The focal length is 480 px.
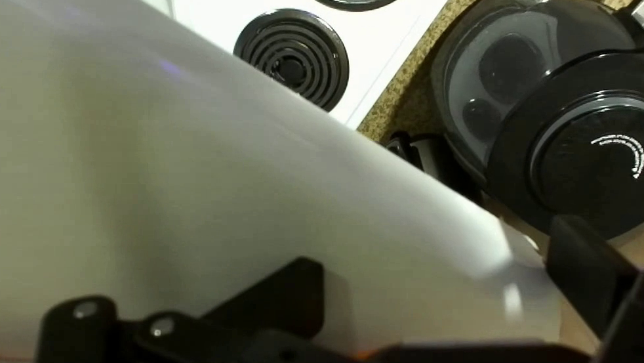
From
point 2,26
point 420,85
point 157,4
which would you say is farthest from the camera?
point 420,85

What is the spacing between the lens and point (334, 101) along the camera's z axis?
0.795 metres

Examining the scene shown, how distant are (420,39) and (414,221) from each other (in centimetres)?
69.9

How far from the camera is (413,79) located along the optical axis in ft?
2.630

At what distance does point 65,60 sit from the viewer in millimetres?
114

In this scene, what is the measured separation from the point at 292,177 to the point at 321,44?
0.660 metres

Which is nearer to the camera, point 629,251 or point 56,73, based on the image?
point 56,73

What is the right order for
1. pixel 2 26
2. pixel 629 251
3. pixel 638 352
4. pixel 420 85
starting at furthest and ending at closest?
1. pixel 420 85
2. pixel 629 251
3. pixel 2 26
4. pixel 638 352

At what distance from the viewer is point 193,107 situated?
120 millimetres

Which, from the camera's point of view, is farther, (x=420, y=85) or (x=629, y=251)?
(x=420, y=85)

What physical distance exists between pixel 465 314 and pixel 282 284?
6.3 centimetres

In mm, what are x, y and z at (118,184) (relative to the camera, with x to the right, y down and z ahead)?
(-52, 1, 125)

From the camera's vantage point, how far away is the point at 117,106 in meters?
0.118

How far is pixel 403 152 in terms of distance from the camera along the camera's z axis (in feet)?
2.340

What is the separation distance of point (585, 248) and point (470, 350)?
0.205 ft

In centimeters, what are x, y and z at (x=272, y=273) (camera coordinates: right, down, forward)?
(-1.3, 2.4, 12.5)

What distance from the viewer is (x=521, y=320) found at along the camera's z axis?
146 millimetres

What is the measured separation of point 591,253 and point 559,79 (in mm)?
413

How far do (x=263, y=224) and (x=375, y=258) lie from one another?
0.110ft

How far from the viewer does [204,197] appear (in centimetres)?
12.8

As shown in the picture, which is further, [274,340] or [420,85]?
[420,85]

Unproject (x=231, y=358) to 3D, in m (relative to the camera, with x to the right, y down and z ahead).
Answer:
(-0.017, 0.033, 0.090)

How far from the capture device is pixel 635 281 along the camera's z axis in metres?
0.117
